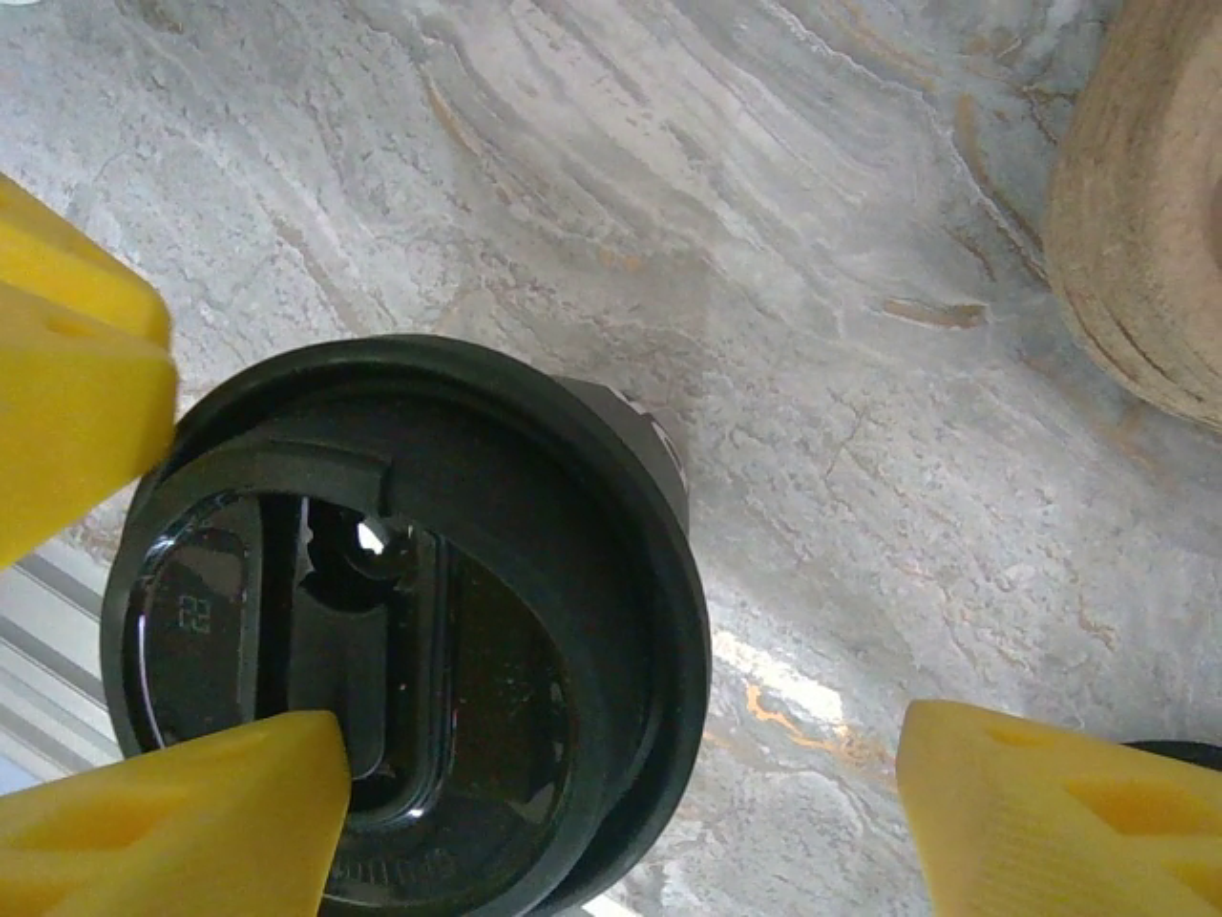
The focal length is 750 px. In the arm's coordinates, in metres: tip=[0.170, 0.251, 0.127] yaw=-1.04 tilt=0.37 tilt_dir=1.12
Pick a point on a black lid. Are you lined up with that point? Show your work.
Black lid: pixel (382, 631)
Where the gripper would land: (622, 741)
Offset right in the image ≈ -0.030 m
Offset up in the image ≈ 0.014 m
Image right, in the arm's axes = (cos(yaw), sin(yaw)) = (cos(-1.04), sin(-1.04)) = (0.506, -0.862)
Image up, in the arm's axes = (-sin(yaw), cos(yaw)) = (0.862, 0.506)
Move = offset right × image right + offset up × image up = -0.030 × (0.506, -0.862) + 0.014 × (0.862, 0.506) = (-0.003, 0.033) m
Goal = tip + move = (0.170, 0.251) + (-0.003, 0.033) = (0.167, 0.284) m
Distance to move = √((-0.003)² + 0.033²) = 0.033 m
Lined up (within 0.02 m)? 0.033 ≥ 0.02, so no
